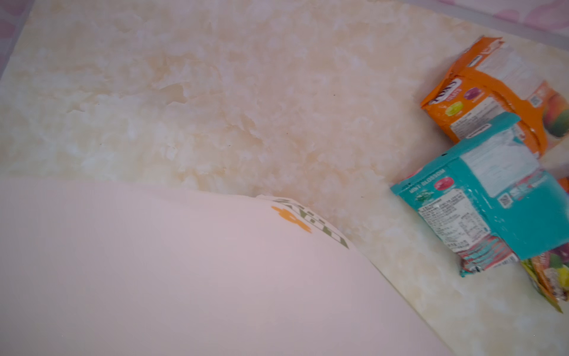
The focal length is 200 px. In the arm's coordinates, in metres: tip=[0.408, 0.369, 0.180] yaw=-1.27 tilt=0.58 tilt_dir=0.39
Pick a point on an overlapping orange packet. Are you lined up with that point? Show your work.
Overlapping orange packet: pixel (480, 92)
Where the gripper would land: (288, 235)
Offset right in the picture ≈ 0.227 m
Offset up in the picture ≈ 0.159 m
Picture right, in the arm's axes = (cos(yaw), sin(yaw)) = (cos(-1.27), sin(-1.27)) = (0.296, -0.955)
Picture up, in the arm's axes = (-sin(yaw), cos(yaw)) = (0.955, 0.296)
Move = offset right * picture right + offset up * picture up = 0.227 * (0.296, -0.955) + 0.159 * (0.955, 0.296) = (0.219, -0.170) m
Target = tip + move = (0.408, 0.369) + (0.219, -0.170) = (0.627, 0.199) m
Length of the move = sqrt(0.219^2 + (-0.170)^2) = 0.277 m
Lined up (within 0.02 m)? 0.277 >= 0.02, so no
